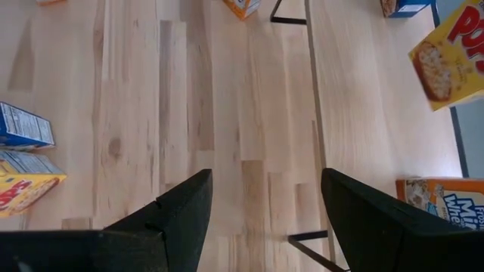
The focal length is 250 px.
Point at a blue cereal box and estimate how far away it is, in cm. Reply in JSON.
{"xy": [26, 131], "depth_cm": 29.7}
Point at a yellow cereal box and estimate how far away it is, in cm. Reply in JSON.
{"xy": [448, 55], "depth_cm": 22.8}
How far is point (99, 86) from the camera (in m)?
0.386
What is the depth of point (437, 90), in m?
0.245
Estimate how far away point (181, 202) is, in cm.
7.3
